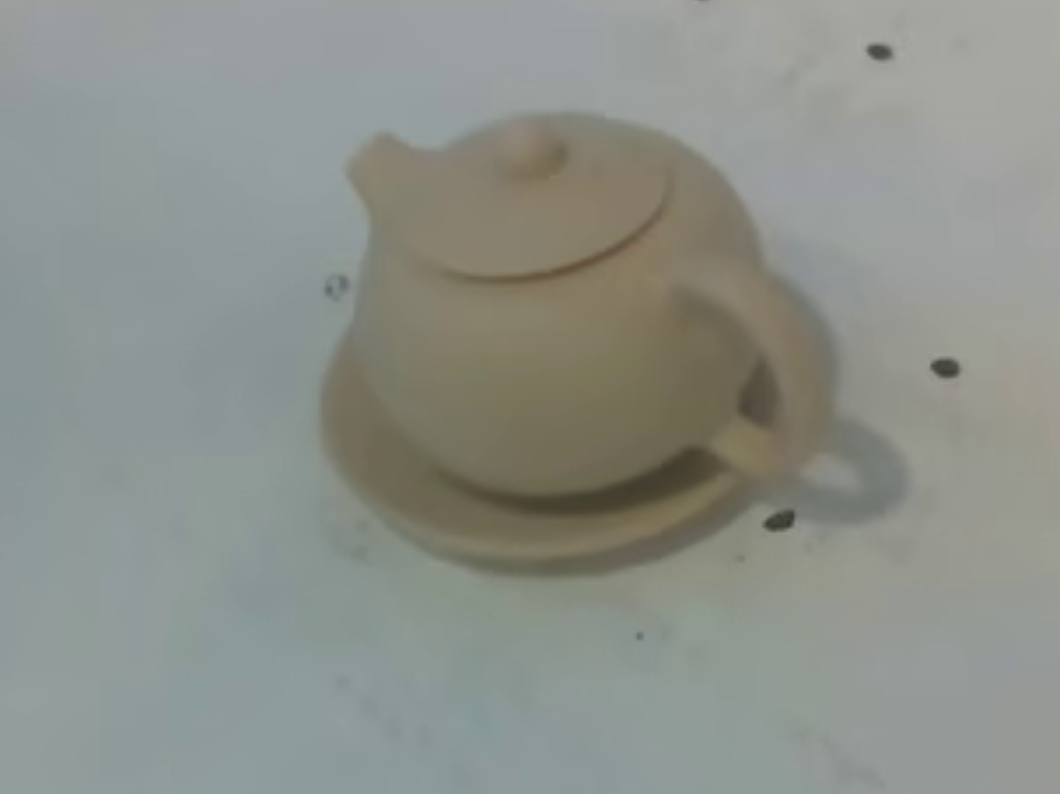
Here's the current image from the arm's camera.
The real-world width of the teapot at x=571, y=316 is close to 9.2 centimetres.
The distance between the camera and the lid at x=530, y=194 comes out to 43.1 centimetres.
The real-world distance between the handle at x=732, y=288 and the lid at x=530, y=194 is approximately 4.8 centimetres.
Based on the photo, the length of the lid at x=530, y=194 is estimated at 6.4 centimetres.
